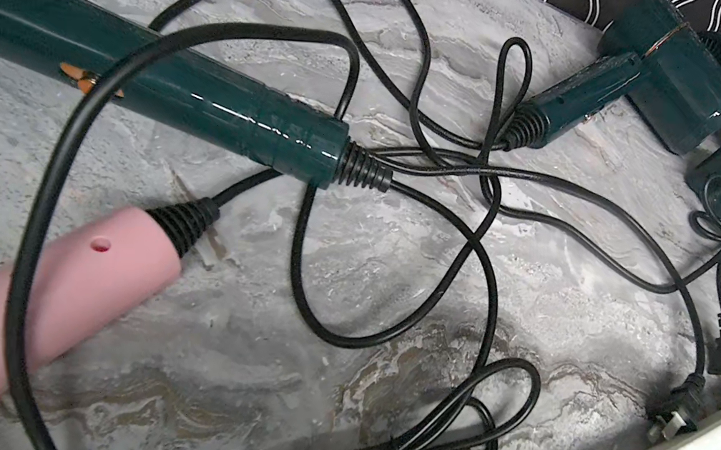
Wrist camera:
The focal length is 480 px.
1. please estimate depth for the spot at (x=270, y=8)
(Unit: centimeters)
33.0
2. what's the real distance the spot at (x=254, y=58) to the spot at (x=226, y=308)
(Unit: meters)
0.145
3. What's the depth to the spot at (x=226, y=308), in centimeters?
22.9
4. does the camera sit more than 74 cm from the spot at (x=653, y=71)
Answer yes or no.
No.
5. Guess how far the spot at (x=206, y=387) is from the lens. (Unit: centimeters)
21.0
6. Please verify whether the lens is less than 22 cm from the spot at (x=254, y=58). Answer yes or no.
No.
